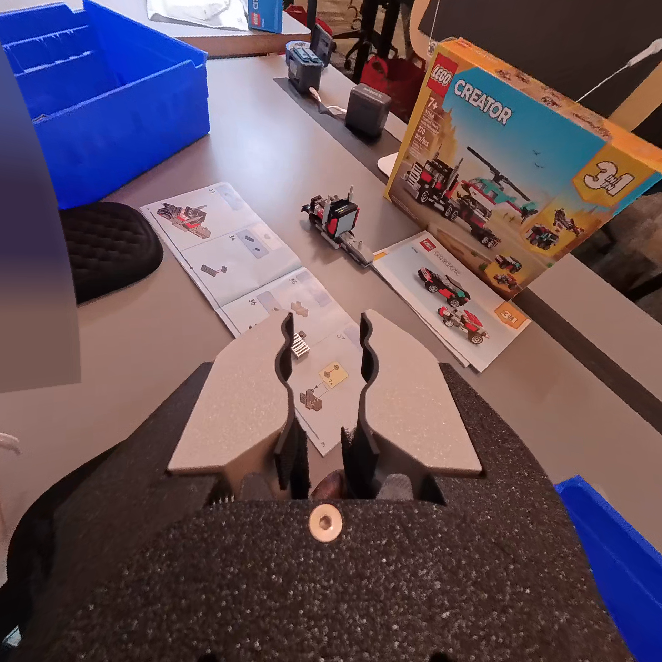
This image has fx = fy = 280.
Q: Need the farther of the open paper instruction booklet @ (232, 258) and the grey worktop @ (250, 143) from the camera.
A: The grey worktop, by depth.
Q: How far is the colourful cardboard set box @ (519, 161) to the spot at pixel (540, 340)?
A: 22.3 cm
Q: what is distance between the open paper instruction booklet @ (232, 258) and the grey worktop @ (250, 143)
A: Looks like 26.4 cm.
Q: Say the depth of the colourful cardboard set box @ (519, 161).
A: It's 30.3 cm away.
